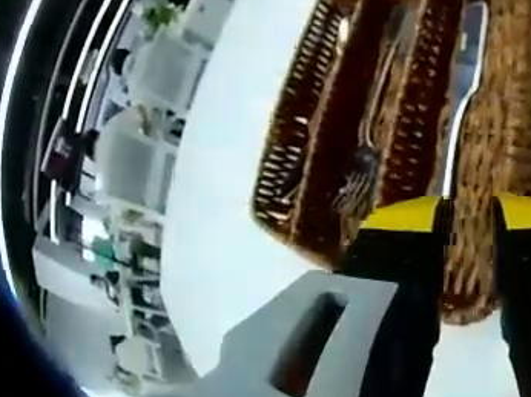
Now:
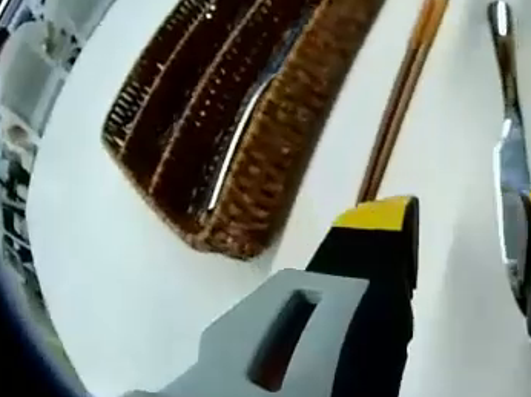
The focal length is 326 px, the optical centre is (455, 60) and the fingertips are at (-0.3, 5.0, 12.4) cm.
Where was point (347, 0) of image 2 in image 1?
out of view
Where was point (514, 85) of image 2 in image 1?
out of view
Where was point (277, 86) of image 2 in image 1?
[518, 106]
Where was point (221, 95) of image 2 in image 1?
[413, 135]
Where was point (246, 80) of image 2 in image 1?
[434, 107]
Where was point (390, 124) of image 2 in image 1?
out of view
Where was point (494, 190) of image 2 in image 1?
out of view
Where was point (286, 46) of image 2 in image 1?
[473, 56]
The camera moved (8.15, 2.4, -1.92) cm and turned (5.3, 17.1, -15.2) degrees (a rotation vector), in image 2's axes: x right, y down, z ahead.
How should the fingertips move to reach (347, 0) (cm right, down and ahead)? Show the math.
In image 1: out of view, so can't triangulate
Estimated depth ≈ 23.5 cm
Right of the camera ≈ -8.2 cm
Down from the camera ≈ -4.5 cm
From the fingertips = (right, down, depth) - fingertips = (-8.2, -4.5, 23.5) - (-0.3, 5.0, 12.4) = (-7.9, -9.5, 11.1) cm
Between the fingers? no
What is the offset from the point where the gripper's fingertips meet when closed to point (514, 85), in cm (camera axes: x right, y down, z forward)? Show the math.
In image 1: out of view, so can't triangulate
Estimated depth ≈ 20.8 cm
Right of the camera = (x - centre x) · depth / focal length = (514 - 455) · 20.8 / 326 = 3.8 cm
Down from the camera = (y - centre y) · depth / focal length = (85 - 60) · 20.8 / 326 = 1.6 cm
From the fingertips = (right, down, depth) - fingertips = (3.8, 1.6, 20.8) - (-0.3, 5.0, 12.4) = (4.1, -3.4, 8.4) cm
Between the fingers? no
